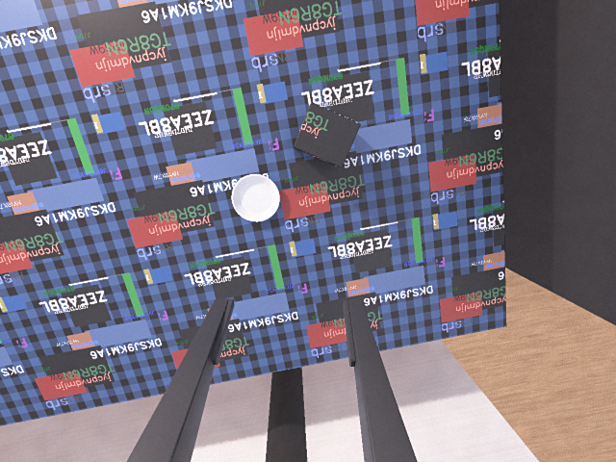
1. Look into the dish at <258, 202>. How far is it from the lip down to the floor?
Roughly 0.3 inches.
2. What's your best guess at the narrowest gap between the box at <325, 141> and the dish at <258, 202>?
Roughly 2.1 inches.
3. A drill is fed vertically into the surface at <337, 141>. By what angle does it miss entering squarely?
Roughly 0°.
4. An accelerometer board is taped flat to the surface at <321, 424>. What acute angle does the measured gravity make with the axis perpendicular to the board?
Roughly 90°.
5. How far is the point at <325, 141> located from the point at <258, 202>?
Roughly 5.2 inches.
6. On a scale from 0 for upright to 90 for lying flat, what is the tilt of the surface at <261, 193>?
Roughly 90°.
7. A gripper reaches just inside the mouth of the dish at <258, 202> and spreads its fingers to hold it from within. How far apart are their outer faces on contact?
Roughly 2.4 inches.
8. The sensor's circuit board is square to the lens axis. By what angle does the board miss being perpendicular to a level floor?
Roughly 76°.
